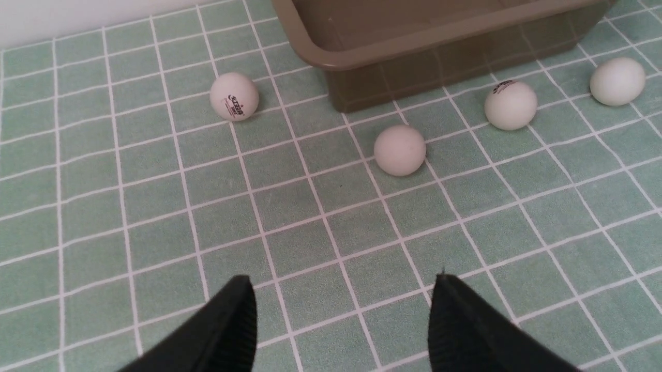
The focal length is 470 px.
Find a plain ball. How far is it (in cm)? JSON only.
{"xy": [401, 142], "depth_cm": 34.9}
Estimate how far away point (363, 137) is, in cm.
39.5
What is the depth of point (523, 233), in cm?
34.5
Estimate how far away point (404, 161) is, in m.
0.351
